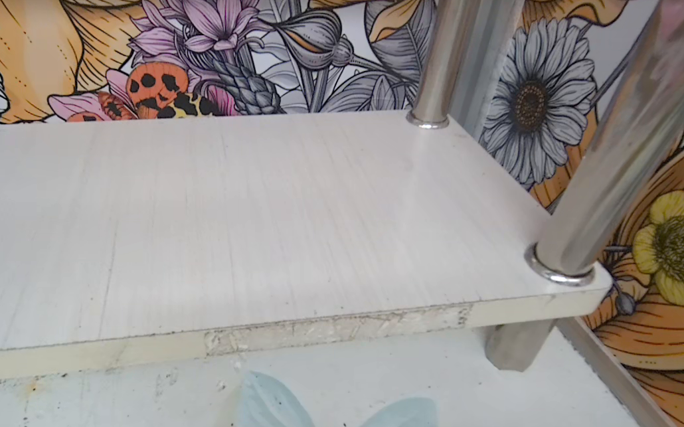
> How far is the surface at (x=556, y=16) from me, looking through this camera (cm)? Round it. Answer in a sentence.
Along the camera's viewing axis, the surface at (x=556, y=16) is 42 centimeters out.
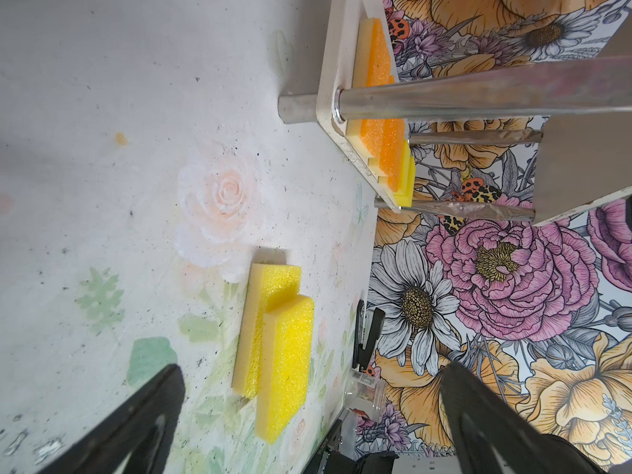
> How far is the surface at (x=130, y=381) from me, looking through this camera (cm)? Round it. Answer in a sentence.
Along the camera's viewing axis, the surface at (x=130, y=381) is 17 centimeters out.
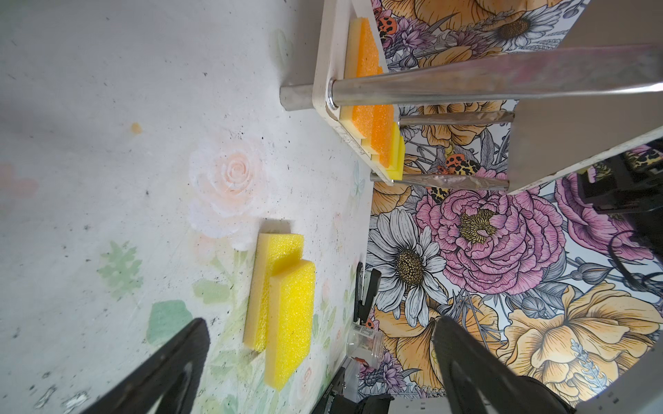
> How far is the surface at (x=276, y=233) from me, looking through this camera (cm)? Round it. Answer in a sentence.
Along the camera's viewing axis, the surface at (x=276, y=233) is 29 centimeters out.
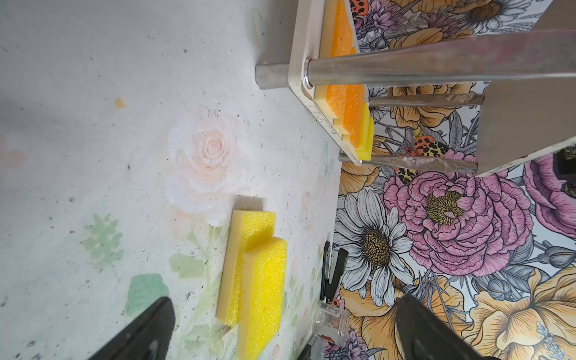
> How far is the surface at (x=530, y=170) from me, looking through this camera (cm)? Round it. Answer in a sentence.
Along the camera's viewing axis, the surface at (x=530, y=170) is 60 centimeters out.
